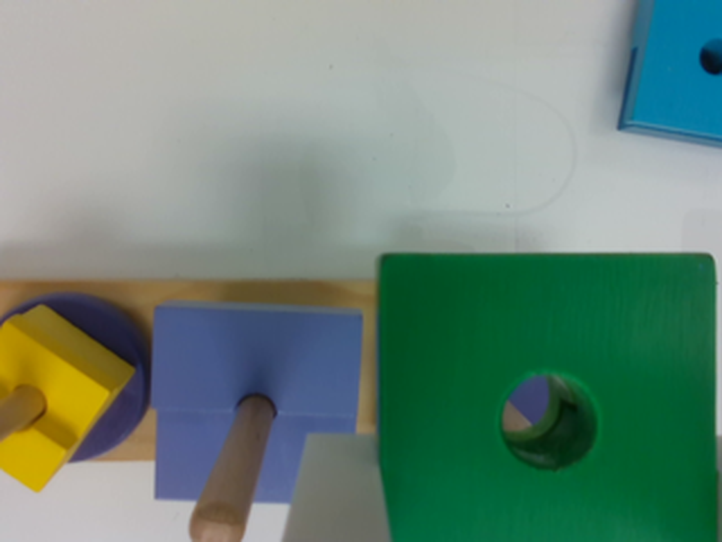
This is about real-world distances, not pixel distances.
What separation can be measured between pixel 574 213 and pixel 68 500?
286 mm

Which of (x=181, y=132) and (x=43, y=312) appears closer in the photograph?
(x=43, y=312)

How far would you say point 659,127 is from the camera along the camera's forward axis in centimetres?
32.4

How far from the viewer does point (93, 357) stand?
285mm

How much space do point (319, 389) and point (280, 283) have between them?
86mm

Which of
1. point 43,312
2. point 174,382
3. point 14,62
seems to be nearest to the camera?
point 174,382

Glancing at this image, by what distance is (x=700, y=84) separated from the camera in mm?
319

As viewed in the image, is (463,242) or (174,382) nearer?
(174,382)

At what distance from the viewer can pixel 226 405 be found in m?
0.256

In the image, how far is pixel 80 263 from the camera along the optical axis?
33.7 cm

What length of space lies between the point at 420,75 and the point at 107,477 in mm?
249

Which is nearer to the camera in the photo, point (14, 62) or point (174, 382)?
point (174, 382)

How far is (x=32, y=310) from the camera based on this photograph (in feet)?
0.943

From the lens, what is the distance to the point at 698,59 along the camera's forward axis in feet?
1.044

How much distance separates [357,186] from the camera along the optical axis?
34.1 cm

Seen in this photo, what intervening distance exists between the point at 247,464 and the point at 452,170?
0.645 feet

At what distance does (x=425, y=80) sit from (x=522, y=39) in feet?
0.167

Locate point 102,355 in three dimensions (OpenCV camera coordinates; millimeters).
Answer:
(-109, 36, 292)

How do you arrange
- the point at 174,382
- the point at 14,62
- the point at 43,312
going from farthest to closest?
the point at 14,62 → the point at 43,312 → the point at 174,382

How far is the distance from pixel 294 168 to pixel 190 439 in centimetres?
14.0

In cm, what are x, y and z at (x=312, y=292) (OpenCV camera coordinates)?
(-2.4, 1.0, 32.9)

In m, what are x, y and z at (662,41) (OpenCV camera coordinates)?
(0.136, -0.104, 0.317)

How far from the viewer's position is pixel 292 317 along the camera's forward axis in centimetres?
25.6
